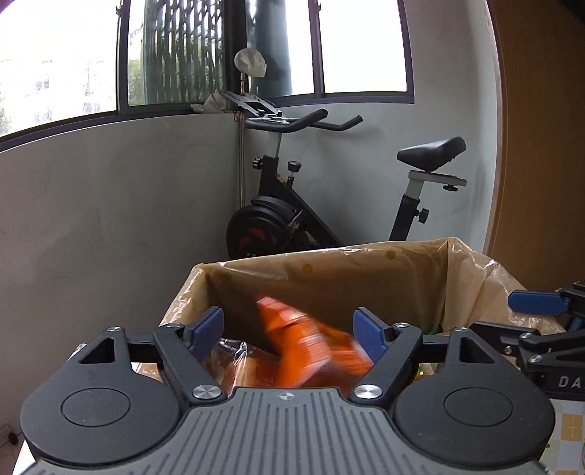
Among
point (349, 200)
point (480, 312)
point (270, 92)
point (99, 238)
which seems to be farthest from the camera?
point (270, 92)

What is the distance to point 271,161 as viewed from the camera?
1112 mm

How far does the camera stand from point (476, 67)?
2.328 ft

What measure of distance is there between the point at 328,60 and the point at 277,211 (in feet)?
2.899

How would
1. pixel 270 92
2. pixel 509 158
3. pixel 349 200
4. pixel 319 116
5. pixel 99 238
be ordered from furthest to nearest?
pixel 270 92 > pixel 349 200 > pixel 99 238 > pixel 319 116 > pixel 509 158

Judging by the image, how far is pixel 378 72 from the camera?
1.093m

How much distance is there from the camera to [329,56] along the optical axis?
1188mm

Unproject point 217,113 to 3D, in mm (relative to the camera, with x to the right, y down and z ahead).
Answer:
(-370, -690, 1271)

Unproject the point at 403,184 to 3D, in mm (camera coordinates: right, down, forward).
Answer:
(505, -269, 1096)

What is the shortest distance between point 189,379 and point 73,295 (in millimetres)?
1101

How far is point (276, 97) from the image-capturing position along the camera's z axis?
1422mm

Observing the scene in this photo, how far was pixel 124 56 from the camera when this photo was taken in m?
0.873

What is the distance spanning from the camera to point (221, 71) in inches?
57.10

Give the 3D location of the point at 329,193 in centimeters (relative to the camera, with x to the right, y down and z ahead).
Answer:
(20.5, -25.9, 133.1)

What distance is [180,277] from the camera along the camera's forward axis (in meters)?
1.273

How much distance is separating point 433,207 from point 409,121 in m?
0.385

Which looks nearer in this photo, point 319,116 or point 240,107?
point 319,116

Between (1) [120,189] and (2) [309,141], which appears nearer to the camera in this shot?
(1) [120,189]

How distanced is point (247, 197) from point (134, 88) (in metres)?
0.900

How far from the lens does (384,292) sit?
29.1cm

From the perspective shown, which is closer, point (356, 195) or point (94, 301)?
point (94, 301)

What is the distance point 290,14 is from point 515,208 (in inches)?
62.22

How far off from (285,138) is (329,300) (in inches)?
48.47
